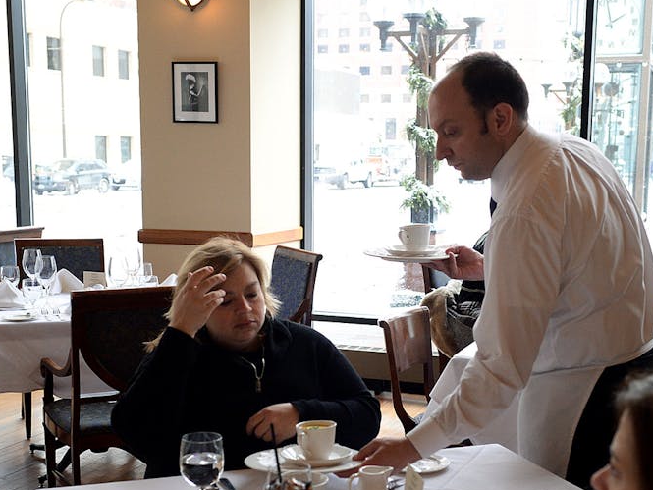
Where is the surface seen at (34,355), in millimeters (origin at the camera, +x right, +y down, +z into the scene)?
(-1294, 496, 4070)

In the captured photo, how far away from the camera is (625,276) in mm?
2137

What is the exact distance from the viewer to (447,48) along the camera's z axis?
6125mm

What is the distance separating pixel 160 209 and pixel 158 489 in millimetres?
4351

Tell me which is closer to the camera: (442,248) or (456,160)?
(456,160)

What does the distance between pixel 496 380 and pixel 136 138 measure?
541cm

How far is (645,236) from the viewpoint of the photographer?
2.31 m

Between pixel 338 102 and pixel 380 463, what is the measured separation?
4.79 metres

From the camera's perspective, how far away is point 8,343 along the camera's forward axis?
404 cm

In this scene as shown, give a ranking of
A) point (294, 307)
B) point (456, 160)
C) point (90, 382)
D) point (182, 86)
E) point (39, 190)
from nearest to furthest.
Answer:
point (456, 160) → point (90, 382) → point (294, 307) → point (182, 86) → point (39, 190)

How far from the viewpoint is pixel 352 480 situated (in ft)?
5.84

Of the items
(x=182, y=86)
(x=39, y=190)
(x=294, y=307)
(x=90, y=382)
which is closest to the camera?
(x=90, y=382)

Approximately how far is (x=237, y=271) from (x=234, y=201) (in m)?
3.57

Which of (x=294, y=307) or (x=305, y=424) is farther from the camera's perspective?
(x=294, y=307)

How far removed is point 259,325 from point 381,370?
3713 mm

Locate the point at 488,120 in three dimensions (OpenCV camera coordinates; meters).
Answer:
(0.39, -0.30, 2.21)

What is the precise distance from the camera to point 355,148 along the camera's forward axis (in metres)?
6.40

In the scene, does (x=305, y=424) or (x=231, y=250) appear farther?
(x=231, y=250)

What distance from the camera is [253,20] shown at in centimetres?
579

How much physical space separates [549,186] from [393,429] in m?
3.33

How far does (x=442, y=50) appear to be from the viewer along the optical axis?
614 cm

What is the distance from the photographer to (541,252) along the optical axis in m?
2.03

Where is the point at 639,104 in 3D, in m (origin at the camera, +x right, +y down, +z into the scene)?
(1.94, -0.86, 5.65)
